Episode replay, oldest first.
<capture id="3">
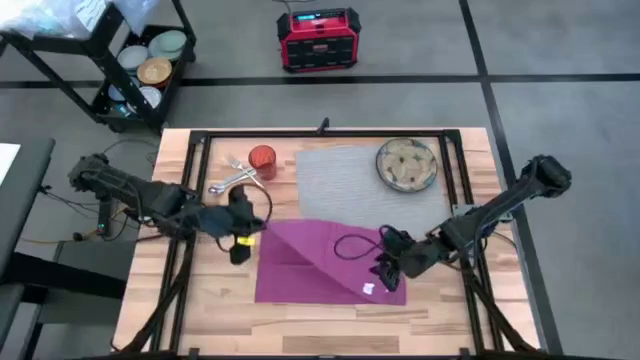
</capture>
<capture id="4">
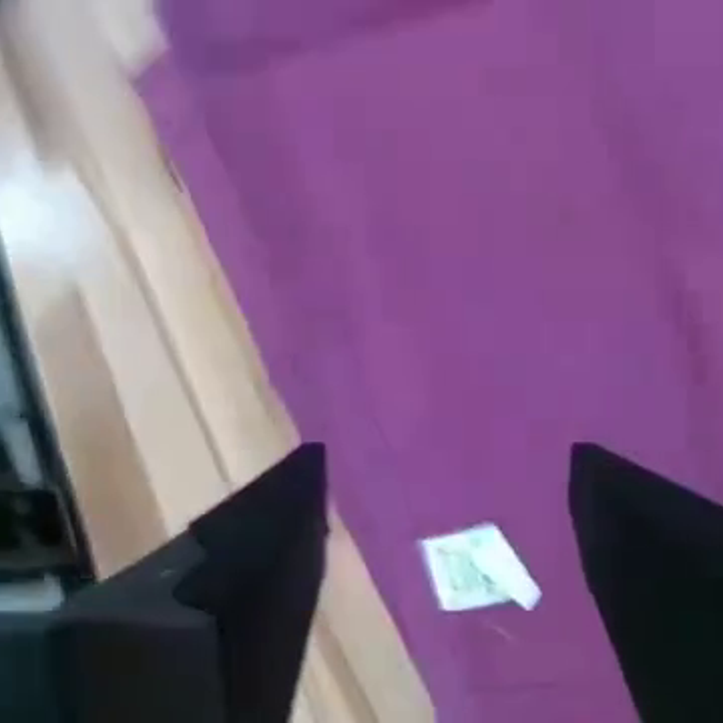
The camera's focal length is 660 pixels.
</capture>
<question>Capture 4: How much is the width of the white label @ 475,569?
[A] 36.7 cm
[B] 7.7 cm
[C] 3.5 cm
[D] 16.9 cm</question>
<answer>[C]</answer>
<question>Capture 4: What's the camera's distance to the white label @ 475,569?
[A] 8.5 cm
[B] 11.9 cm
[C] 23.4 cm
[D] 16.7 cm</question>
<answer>[C]</answer>
